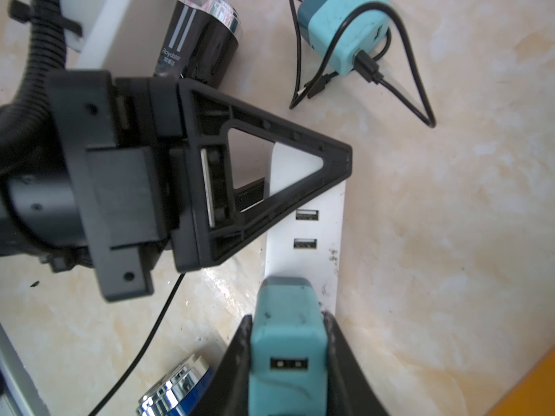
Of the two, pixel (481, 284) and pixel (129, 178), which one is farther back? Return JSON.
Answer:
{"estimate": "pixel (481, 284)"}
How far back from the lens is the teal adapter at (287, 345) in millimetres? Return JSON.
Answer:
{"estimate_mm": 77}
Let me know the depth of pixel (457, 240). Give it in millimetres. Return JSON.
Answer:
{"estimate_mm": 146}
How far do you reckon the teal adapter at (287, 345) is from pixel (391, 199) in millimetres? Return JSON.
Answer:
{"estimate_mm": 117}
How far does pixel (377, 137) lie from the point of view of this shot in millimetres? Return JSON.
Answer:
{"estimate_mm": 157}
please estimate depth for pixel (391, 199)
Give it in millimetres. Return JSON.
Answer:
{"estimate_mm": 154}
